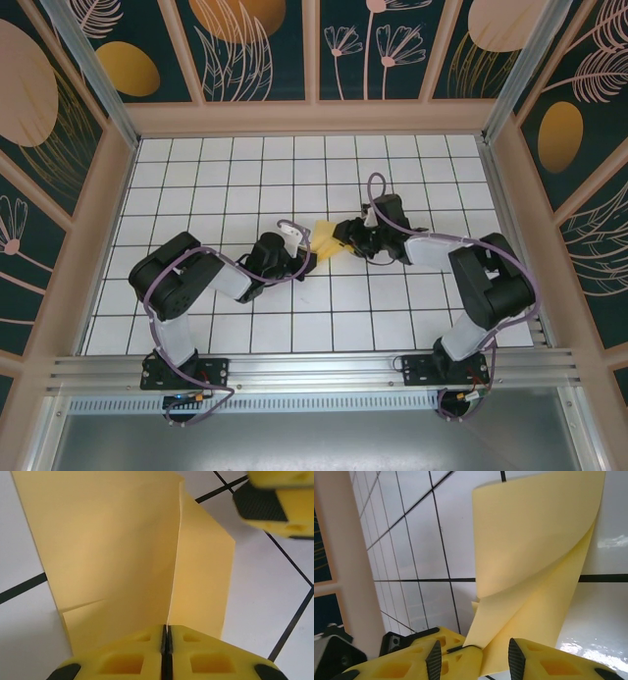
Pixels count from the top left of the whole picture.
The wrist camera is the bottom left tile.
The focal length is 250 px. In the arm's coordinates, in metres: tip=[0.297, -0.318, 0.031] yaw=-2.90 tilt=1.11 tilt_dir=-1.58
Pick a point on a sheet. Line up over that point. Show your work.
Sheet: pixel (113, 531)
Where the gripper would land: (144, 649)
Gap right in the picture ≈ -0.020 m
Gap up in the picture ≈ 0.056 m
Picture right, in the arm's axes = (cos(yaw), sin(yaw)) = (cos(-2.90), sin(-2.90)) = (-0.971, -0.239)
Picture up, in the arm's axes = (-sin(yaw), cos(yaw)) = (0.239, -0.971)
Move = gap right * picture right + gap up * picture up = -0.020 * (-0.971, -0.239) + 0.056 * (0.239, -0.971) = (0.033, -0.050) m
Target = tip + move = (0.297, -0.318) + (0.033, -0.050) = (0.330, -0.368) m
Length of the move = sqrt(0.033^2 + (-0.050)^2) = 0.060 m
Lined up already (within 0.02 m)? 0.060 >= 0.02, so no
